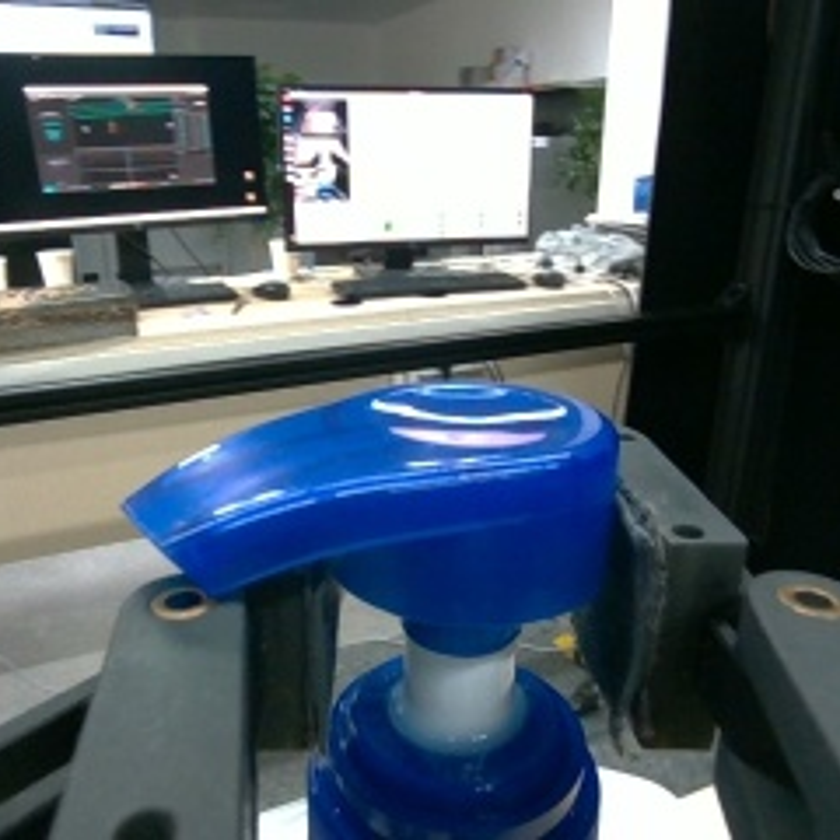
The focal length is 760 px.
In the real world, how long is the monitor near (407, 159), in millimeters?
593 millimeters, roughly.
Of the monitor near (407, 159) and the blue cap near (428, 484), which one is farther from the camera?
The monitor, I'd say.
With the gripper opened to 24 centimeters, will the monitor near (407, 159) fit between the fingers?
no
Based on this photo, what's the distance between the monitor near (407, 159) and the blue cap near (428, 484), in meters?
Straight line: 1.790 meters.
